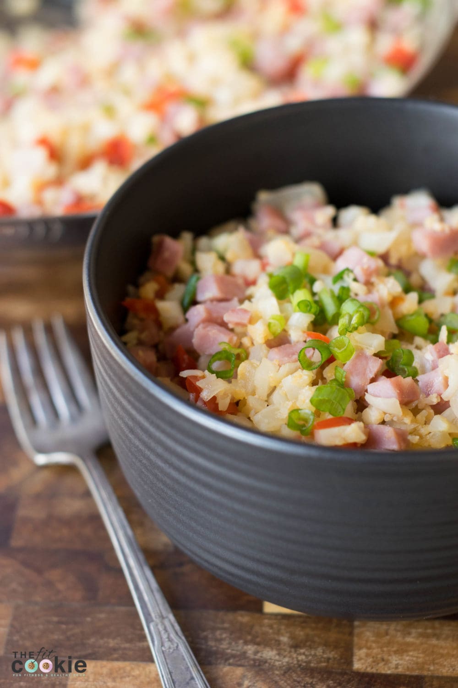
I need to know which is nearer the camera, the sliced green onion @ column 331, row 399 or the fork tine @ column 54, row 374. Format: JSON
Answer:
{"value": "sliced green onion"}
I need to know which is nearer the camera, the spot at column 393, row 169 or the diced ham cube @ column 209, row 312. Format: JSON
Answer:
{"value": "diced ham cube @ column 209, row 312"}
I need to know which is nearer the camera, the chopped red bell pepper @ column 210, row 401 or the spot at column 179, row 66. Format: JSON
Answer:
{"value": "chopped red bell pepper @ column 210, row 401"}
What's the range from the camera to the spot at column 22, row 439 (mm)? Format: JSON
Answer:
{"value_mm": 322}
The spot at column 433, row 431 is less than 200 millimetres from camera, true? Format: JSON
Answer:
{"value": false}
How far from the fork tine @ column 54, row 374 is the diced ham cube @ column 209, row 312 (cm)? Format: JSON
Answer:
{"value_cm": 7.3}
